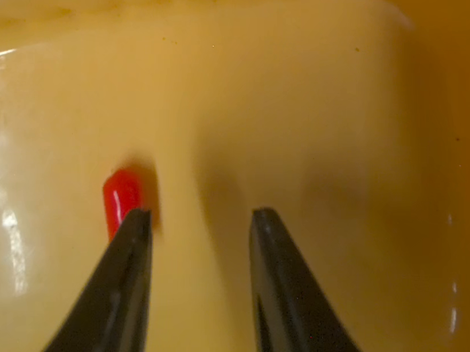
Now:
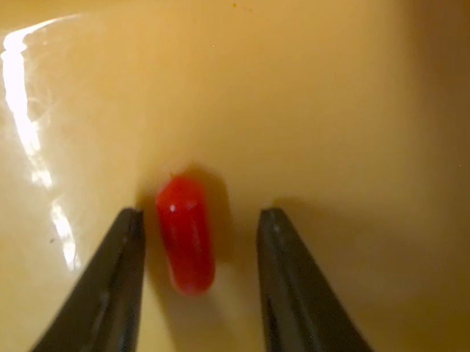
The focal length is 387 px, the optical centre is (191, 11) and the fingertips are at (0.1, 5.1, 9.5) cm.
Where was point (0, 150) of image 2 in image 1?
out of view
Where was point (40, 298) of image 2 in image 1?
[0, 276]
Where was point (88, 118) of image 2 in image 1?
[46, 126]
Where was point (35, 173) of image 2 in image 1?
[1, 171]
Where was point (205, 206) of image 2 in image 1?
[138, 194]
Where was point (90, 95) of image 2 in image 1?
[48, 108]
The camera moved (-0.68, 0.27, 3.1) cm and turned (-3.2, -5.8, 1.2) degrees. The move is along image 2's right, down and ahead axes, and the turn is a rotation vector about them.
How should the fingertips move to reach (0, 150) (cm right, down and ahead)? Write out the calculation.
In image 1: out of view, so can't triangulate
Estimated depth ≈ 9.7 cm
Right of the camera ≈ -4.8 cm
Down from the camera ≈ 3.3 cm
Offset = (right, down, depth) - fingertips = (-4.8, 3.3, 9.7) - (0.1, 5.1, 9.5) = (-4.9, -1.8, 0.2) cm
Is that point where the fingertips would close? maybe
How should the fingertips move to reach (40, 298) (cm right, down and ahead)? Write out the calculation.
In image 1: (0, 276)
Lens distortion: small
With the camera's turn undone = (0, 276) rotated by (3.2, 5.8, -1.2) degrees = (57, 239)
Disparity in y = 239 - 298 = -59 px
Pixels from centre = 239 - 11 = 228 px
Depth = (focal length * move down - pixels from centre * move ahead) / disparity = (387 * 0.27 - 228 * 3.1) / (-59) = (104.49 - 706.8) / (-59) = -602.31 / (-59) = 10.2 cm
Right of the camera ≈ -4.0 cm
Down from the camera ≈ 7.1 cm
Offset = (right, down, depth) - fingertips = (-4.0, 7.1, 10.2) - (0.1, 5.1, 9.5) = (-4.1, 2.0, 0.7) cm
Is that point where the fingertips would close? no
